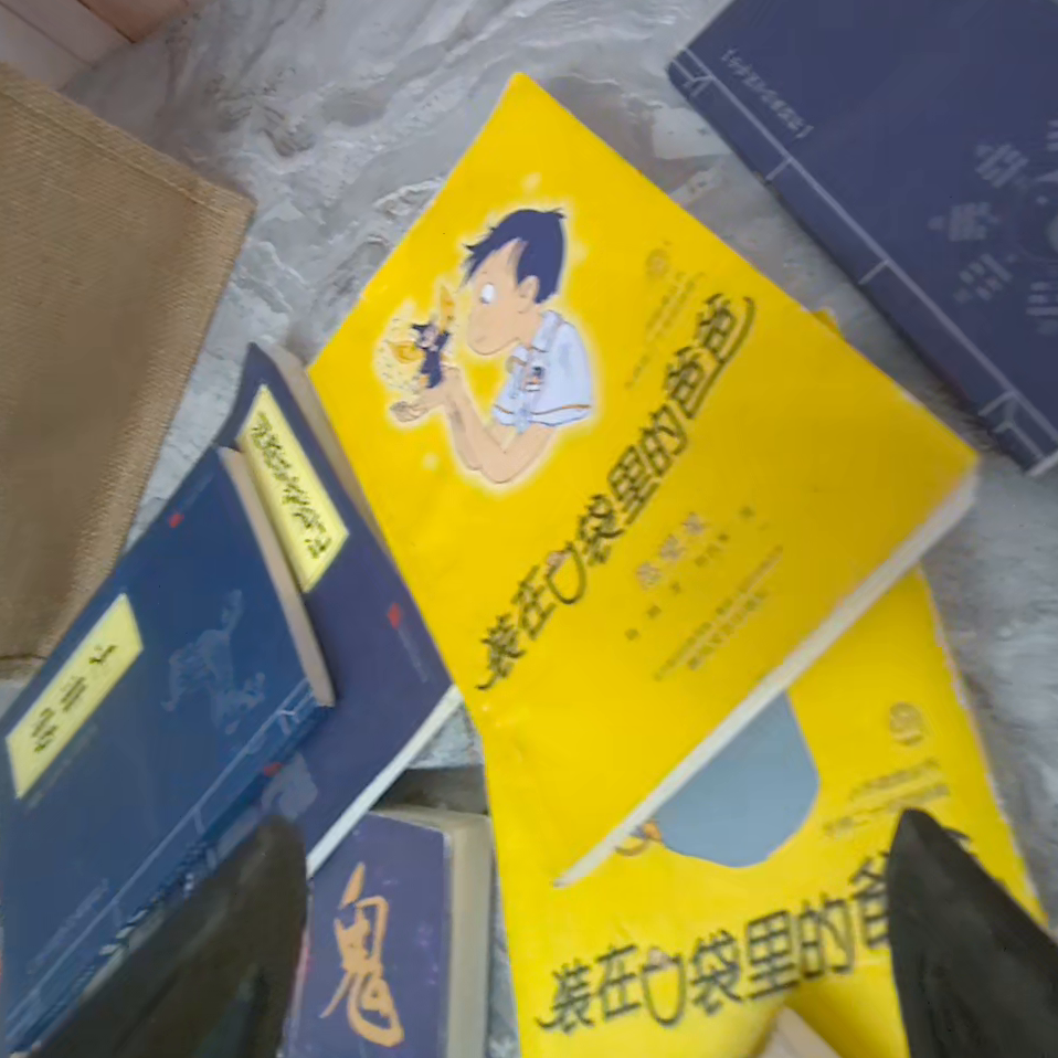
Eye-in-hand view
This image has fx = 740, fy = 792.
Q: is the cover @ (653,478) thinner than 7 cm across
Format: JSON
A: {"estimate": false}
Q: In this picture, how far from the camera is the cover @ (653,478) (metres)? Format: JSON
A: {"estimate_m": 0.217}
